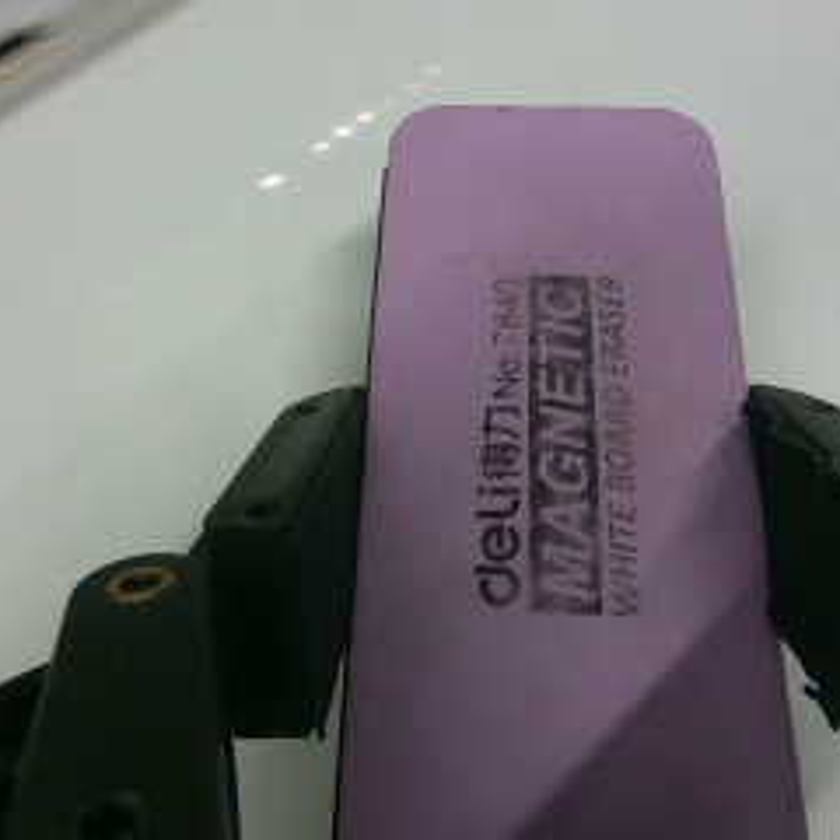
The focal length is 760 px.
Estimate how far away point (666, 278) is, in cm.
9.5
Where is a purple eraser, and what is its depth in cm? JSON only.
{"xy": [568, 701], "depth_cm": 7.6}
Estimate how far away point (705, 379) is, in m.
0.090
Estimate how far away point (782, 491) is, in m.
0.080
